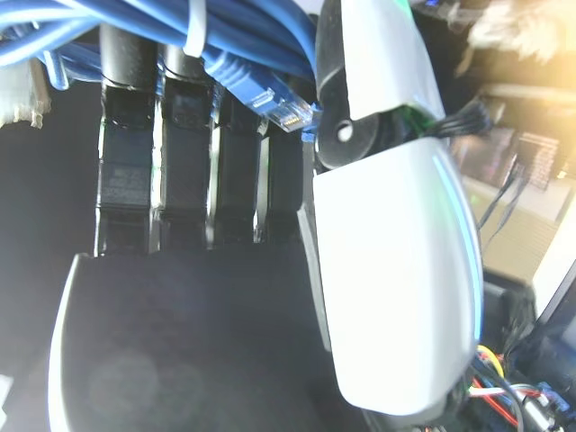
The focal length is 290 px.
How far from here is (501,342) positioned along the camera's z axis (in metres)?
0.357

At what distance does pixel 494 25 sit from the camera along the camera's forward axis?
2.297ft

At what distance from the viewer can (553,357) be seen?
29.0cm

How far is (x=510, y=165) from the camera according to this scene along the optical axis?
5.627 feet

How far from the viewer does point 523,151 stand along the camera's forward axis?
5.265 feet

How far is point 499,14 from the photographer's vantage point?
65.7 centimetres

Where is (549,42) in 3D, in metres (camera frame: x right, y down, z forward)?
(0.636, -0.463, 0.648)

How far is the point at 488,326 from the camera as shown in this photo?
0.402 meters

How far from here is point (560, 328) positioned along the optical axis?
0.309 metres

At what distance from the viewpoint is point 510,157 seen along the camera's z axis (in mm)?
1716
